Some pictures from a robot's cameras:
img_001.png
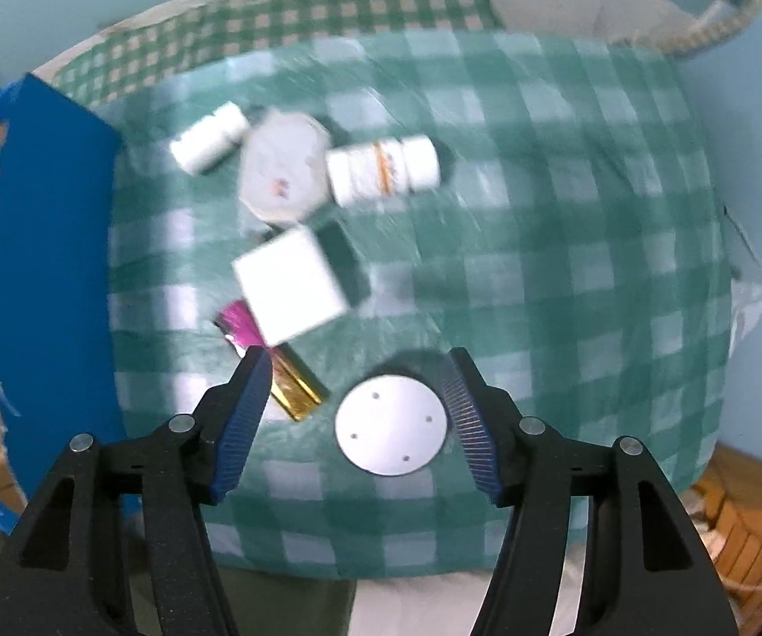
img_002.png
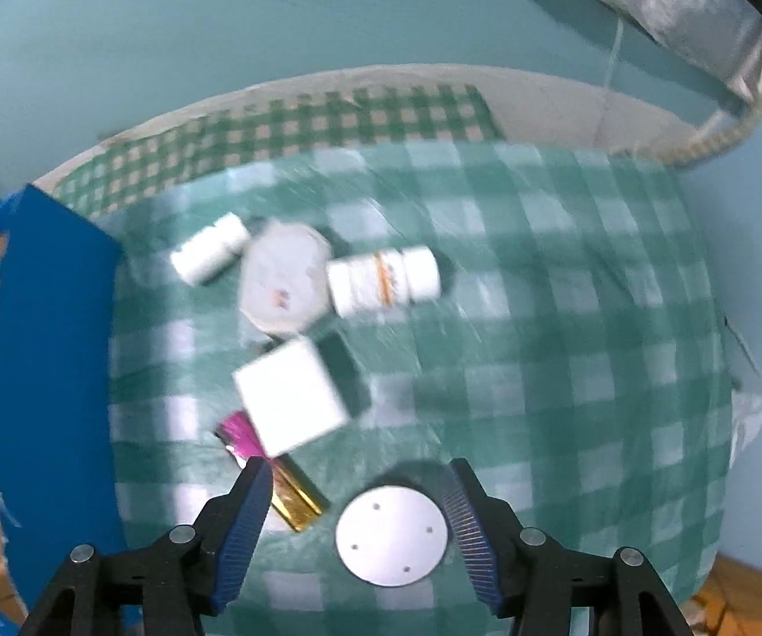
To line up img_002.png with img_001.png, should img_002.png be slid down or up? Up.
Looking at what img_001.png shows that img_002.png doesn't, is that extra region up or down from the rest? Down.
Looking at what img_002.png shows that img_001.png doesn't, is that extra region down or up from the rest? Up.
